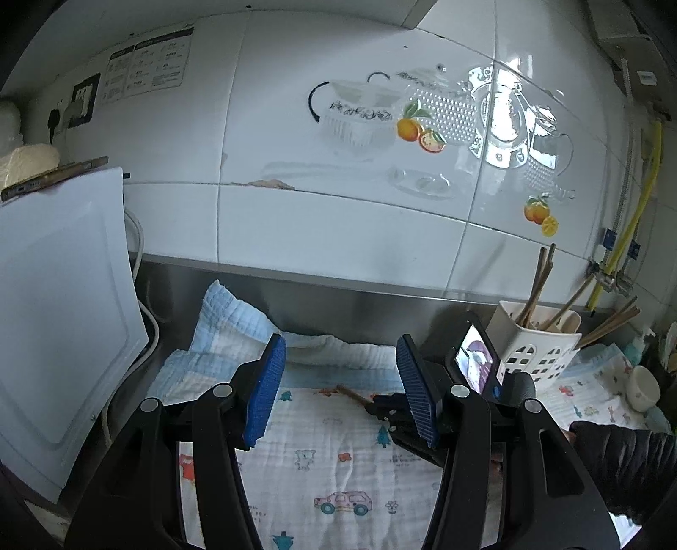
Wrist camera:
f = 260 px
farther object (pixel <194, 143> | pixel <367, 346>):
pixel <367, 346>
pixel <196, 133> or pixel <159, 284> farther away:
pixel <159, 284>
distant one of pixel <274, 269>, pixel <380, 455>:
pixel <274, 269>
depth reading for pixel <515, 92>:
24 centimetres
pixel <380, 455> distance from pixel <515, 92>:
50 centimetres
